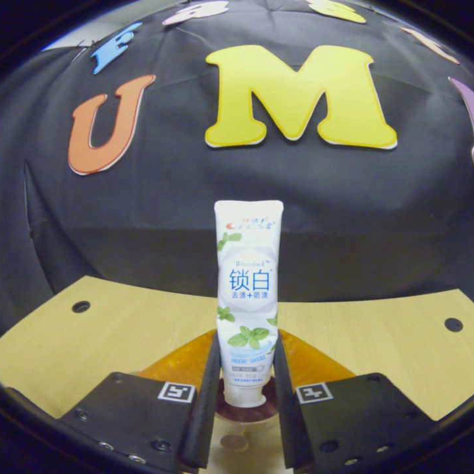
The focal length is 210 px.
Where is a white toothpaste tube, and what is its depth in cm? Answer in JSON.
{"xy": [246, 219], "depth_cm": 12.0}
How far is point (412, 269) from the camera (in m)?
0.371
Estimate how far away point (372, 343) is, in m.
0.269
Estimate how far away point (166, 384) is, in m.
0.067
